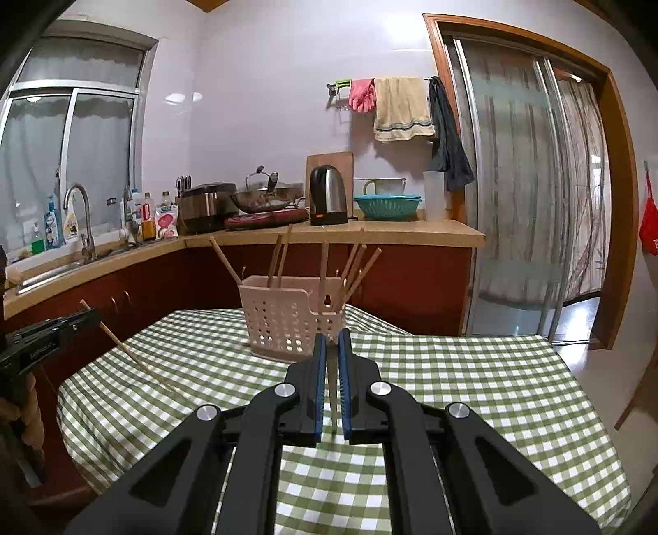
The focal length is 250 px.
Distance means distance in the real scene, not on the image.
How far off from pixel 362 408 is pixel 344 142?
53.26 inches

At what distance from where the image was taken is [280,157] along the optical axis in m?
1.317

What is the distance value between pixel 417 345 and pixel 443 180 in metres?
0.739

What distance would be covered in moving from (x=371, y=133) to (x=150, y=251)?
45.69 inches

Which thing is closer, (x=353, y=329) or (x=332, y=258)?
(x=353, y=329)

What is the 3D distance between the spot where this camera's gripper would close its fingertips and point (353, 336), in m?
0.405

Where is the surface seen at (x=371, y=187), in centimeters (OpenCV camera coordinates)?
(17.9, -39.8, 105.0)

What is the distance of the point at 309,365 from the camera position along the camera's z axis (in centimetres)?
9.7

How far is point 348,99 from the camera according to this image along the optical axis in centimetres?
109.7

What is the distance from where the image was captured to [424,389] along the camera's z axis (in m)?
0.348

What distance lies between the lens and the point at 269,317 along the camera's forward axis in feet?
1.382

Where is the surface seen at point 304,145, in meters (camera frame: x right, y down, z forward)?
(-0.145, -0.734, 1.257)

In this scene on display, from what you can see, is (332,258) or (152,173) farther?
(152,173)

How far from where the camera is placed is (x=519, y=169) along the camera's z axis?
3.724 feet

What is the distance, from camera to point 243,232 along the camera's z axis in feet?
3.029

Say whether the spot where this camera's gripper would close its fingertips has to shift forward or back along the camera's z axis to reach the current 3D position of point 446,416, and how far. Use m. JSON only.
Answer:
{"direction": "back", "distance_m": 0.066}

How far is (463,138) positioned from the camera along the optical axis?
1073 mm

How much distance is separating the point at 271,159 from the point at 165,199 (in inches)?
26.04

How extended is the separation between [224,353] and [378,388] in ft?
1.550

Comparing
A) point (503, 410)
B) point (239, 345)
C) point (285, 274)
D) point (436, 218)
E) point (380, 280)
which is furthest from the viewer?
point (436, 218)

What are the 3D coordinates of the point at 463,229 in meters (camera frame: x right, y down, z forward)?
(0.433, -0.158, 0.738)

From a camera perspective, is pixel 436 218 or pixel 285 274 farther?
pixel 436 218

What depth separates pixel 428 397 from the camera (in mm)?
328

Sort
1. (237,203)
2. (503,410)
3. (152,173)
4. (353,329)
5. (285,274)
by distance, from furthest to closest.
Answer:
(152,173), (237,203), (285,274), (353,329), (503,410)

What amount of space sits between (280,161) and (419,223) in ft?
2.901

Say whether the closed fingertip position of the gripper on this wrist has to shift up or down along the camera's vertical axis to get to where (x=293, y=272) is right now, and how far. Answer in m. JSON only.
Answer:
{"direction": "up", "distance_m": 0.054}

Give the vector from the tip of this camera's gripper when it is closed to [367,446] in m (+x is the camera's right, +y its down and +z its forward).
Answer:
(0.044, 0.170, 0.128)
